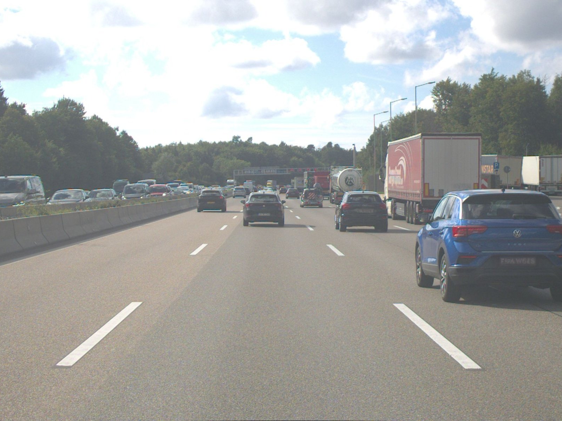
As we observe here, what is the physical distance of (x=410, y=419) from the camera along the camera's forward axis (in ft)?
26.3

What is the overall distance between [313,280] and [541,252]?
20.2 ft

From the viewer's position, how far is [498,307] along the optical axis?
1574 centimetres

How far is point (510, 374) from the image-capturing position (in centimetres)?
1016

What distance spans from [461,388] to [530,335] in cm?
360

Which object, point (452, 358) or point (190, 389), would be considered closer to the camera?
point (190, 389)

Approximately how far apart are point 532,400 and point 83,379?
11.7 ft

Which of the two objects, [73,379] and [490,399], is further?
[73,379]

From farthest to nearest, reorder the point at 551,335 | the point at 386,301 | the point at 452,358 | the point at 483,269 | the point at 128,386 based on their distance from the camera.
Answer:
the point at 386,301, the point at 483,269, the point at 551,335, the point at 452,358, the point at 128,386

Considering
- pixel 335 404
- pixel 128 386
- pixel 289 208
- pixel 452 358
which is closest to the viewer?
pixel 335 404

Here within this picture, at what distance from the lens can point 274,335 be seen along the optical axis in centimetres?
1266

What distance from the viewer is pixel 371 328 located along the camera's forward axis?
530 inches

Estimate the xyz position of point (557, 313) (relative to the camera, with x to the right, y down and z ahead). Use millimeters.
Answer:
(3425, 1266, 14871)

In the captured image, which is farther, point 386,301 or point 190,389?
point 386,301

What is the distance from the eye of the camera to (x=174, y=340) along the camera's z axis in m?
12.3

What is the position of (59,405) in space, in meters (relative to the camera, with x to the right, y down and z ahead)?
(-1.58, 1.38, 8.60)

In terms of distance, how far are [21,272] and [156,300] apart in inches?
245

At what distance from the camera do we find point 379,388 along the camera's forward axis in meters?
9.36

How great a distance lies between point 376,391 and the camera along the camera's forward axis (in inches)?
358

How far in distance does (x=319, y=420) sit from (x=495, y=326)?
597 centimetres

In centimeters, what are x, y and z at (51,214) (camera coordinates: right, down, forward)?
(-629, 12, 3303)

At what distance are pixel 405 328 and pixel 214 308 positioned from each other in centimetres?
323

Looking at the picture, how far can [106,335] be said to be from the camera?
41.2 ft
